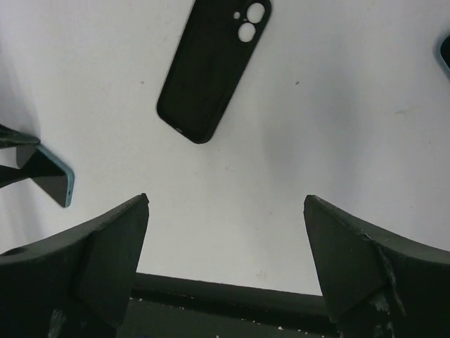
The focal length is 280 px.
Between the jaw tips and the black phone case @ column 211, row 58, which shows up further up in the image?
The black phone case @ column 211, row 58
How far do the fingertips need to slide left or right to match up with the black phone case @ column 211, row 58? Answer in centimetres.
Left by 1.5 cm
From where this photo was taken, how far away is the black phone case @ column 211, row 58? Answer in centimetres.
27.0 cm
